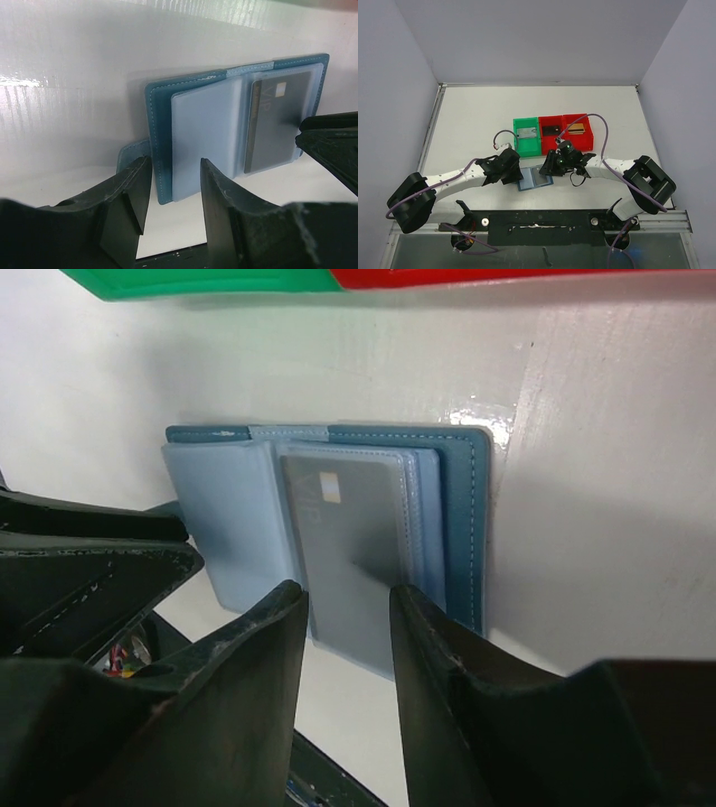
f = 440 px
how far till the fingertips are even with the grey card near <347, 526> -> The remaining forward travel before the fingers are even with the grey card near <347, 526> is 2.0 centimeters.
